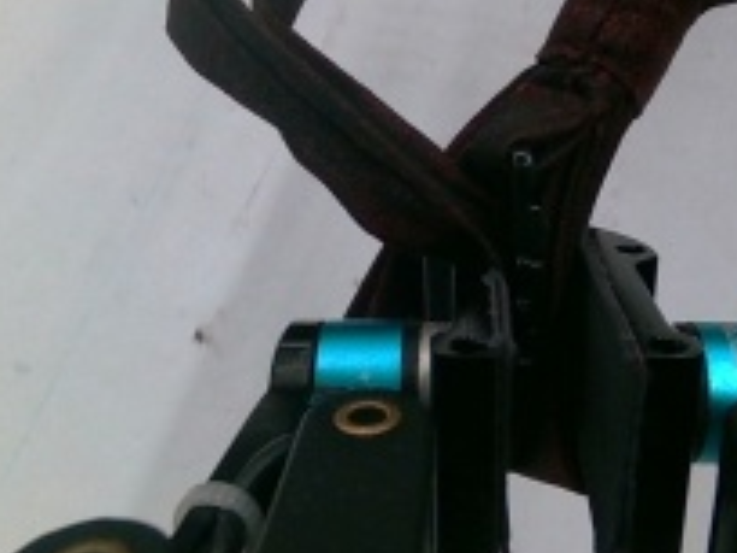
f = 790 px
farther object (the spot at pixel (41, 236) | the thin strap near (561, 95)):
the spot at pixel (41, 236)
